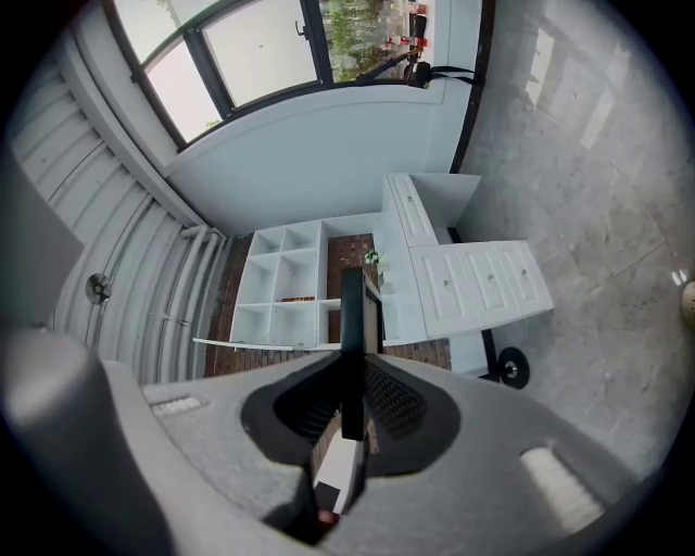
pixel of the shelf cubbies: (x=288, y=288)
